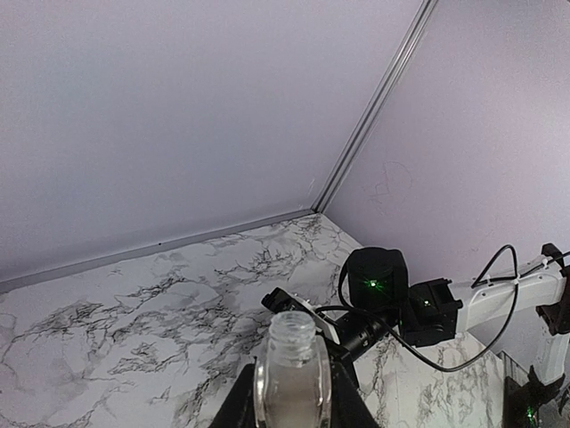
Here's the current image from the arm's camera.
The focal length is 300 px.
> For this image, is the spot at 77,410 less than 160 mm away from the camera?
No.
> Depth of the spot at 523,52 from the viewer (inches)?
20.9
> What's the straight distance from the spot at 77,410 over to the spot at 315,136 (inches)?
26.9
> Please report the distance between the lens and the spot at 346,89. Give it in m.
0.658
